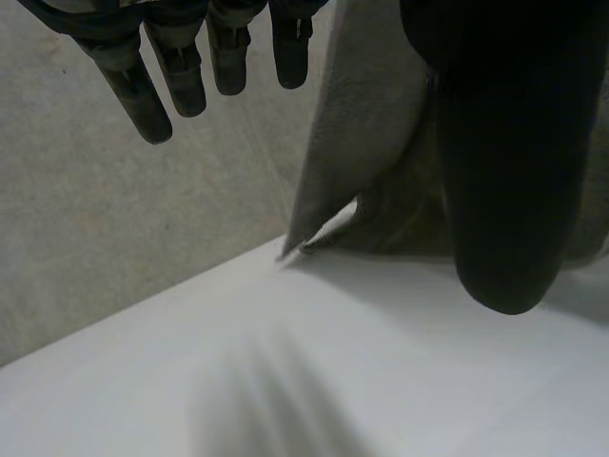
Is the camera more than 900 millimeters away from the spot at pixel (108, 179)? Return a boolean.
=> false
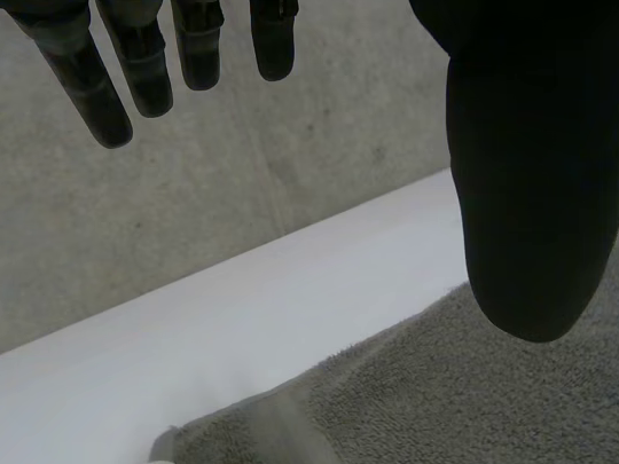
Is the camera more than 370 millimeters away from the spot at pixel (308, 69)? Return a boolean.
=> true
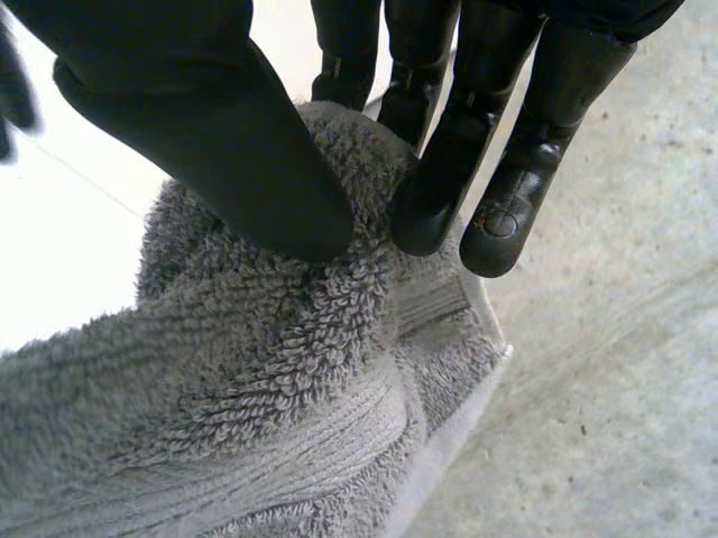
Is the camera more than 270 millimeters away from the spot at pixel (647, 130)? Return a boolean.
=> true
